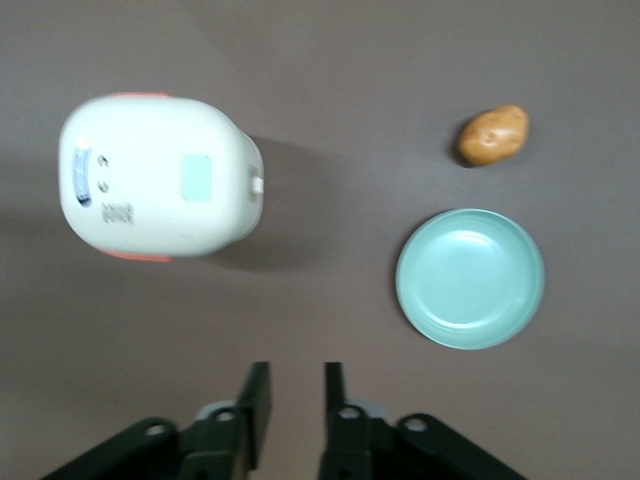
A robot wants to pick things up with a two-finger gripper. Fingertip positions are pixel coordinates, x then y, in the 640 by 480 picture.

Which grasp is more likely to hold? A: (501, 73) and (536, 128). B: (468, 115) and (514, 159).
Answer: B

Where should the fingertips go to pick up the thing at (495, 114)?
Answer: [[478, 108], [502, 167]]

